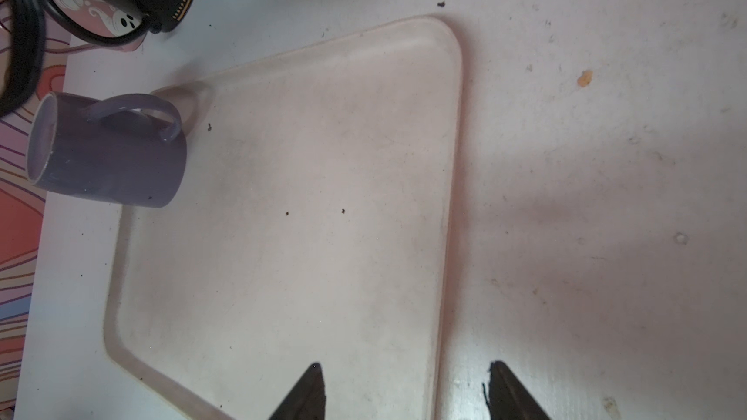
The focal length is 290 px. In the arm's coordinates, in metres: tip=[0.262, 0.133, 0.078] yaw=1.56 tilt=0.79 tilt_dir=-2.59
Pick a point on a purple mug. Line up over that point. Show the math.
Purple mug: pixel (108, 150)
Where the gripper would land: (457, 336)
Error right in the picture ≈ -0.277 m
Error up in the picture ≈ 0.126 m
Picture right, in the arm's axes = (cos(yaw), sin(yaw)) = (cos(1.56), sin(1.56)) = (0.011, 1.000)
Picture up, in the arm's axes = (-sin(yaw), cos(yaw)) = (-1.000, 0.011)
Move = error right * picture right + error up * picture up = -0.277 * (0.011, 1.000) + 0.126 * (-1.000, 0.011) = (-0.129, -0.276) m
Goal = tip + move = (0.262, 0.133) + (-0.129, -0.276) = (0.133, -0.143) m
Distance to move = sqrt((-0.129)^2 + (-0.276)^2) = 0.305 m
Lined up to begin with (within 0.02 m)? 0.305 >= 0.02, so no
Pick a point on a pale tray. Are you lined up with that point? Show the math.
Pale tray: pixel (294, 222)
Where the gripper would land: (457, 336)
Error right in the picture ≈ -0.118 m
Error up in the picture ≈ 0.064 m
Picture right, in the arm's axes = (cos(yaw), sin(yaw)) = (cos(1.56), sin(1.56)) = (0.011, 1.000)
Picture up, in the arm's axes = (-sin(yaw), cos(yaw)) = (-1.000, 0.011)
Move = error right * picture right + error up * picture up = -0.118 * (0.011, 1.000) + 0.064 * (-1.000, 0.011) = (-0.065, -0.117) m
Goal = tip + move = (0.262, 0.133) + (-0.065, -0.117) = (0.197, 0.016) m
Distance to move = sqrt((-0.065)^2 + (-0.117)^2) = 0.134 m
Lined up (within 0.02 m)? 0.134 >= 0.02, so no
